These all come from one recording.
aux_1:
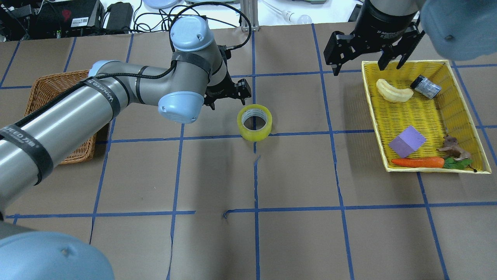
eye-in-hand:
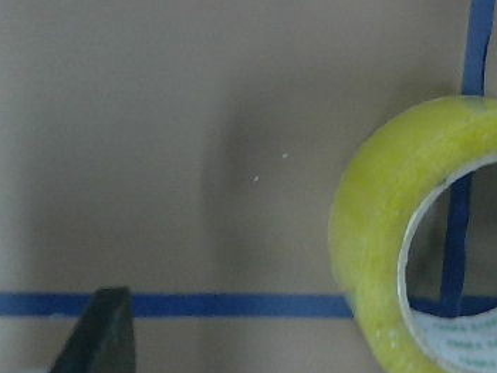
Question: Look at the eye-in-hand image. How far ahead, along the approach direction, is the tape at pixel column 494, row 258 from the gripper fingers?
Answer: 11.8 centimetres forward.

